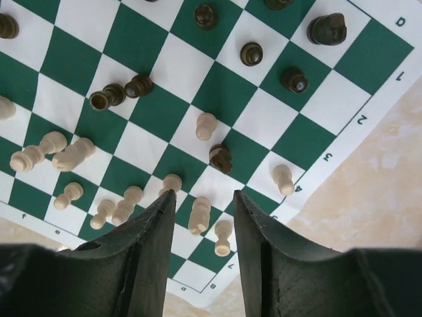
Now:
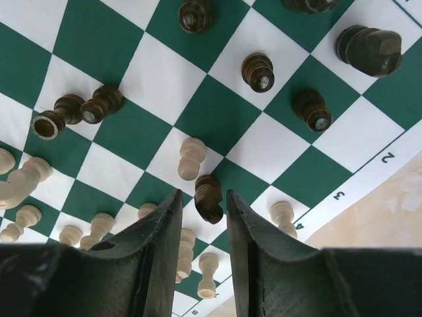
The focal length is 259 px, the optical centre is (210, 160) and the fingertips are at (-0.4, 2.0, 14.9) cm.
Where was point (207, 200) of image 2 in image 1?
[220, 156]
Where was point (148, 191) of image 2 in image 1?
[171, 163]
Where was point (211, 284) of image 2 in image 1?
[226, 243]
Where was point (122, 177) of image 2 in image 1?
[151, 151]
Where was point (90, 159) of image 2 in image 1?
[126, 136]
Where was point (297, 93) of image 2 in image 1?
[283, 71]
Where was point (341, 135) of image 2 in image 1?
[321, 102]
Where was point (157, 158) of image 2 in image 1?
[178, 132]
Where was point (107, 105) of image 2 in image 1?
[142, 86]
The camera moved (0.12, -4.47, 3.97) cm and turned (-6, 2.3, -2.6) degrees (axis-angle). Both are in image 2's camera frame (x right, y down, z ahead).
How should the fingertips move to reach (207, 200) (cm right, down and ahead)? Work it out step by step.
Match in image 1: (220, 156)
Lens distortion: small
Without the rotation = (220, 156) rotated by (6, -2.3, 2.6) degrees = (210, 129)
Parallax in y = 129 - 200 = -71 px
Pixels from centre = 129 - 160 = -31 px
Depth = (focal length · move down - pixels from centre · move ahead) / parallax = (259 · (-4.47) - (-31) · 3.97) / (-71) = (-1157.73 - (-123.07)) / (-71) = -1034.66 / (-71) = 14.6 cm
Right of the camera = (x - centre x) · depth / focal length = (207 - 210) · 14.6 / 259 = -0.2 cm
Down from the camera = (y - centre y) · depth / focal length = (200 - 160) · 14.6 / 259 = 2.3 cm
From the fingertips = (right, down, depth) - fingertips = (-0.2, 2.3, 14.6) - (-0.4, 2.0, 14.9) = (0.2, 0.3, -0.3) cm
Between the fingers? yes
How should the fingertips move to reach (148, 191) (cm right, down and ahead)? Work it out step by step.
Match in image 1: (171, 163)
Lens distortion: small
Without the rotation = (171, 163) rotated by (6, -2.3, 2.6) degrees = (161, 134)
Parallax in y = 134 - 191 = -57 px
Pixels from centre = 134 - 160 = -26 px
Depth = (focal length · move down - pixels from centre · move ahead) / parallax = (259 · (-4.47) - (-26) · 3.97) / (-57) = (-1157.73 - (-103.22)) / (-57) = -1054.51 / (-57) = 18.5 cm
Right of the camera = (x - centre x) · depth / focal length = (148 - 210) · 18.5 / 259 = -4.4 cm
Down from the camera = (y - centre y) · depth / focal length = (191 - 160) · 18.5 / 259 = 2.2 cm
From the fingertips = (right, down, depth) - fingertips = (-4.4, 2.2, 18.5) - (-0.4, 2.0, 14.9) = (-4.0, 0.2, 3.6) cm
Between the fingers? no
